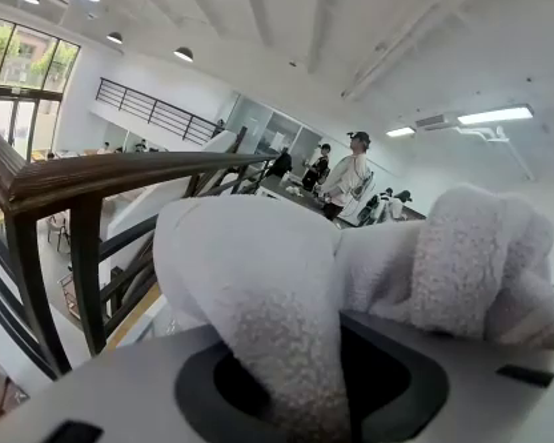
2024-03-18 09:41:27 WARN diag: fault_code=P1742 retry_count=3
What's the depth to the fleece garment near (281, 343)? Report lengths in metres.
=> 0.07
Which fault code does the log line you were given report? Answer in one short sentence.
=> The log line reports fault code P1742.
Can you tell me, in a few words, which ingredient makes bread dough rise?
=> Yeast
Distance of point (161, 172) from the lens? Report lengths in metres.
=> 0.51
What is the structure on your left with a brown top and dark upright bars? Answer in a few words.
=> A stair or balcony railing
is point (255, 281) behind point (446, 85) depth-wise
=> No.
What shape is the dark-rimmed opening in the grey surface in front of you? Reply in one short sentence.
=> The opening is a rounded oval.
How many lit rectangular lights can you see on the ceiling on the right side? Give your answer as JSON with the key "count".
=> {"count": 2}
Please estimate how far point (318, 197) lies from the fleece garment near (281, 343). Report lengths in metres.
=> 2.40
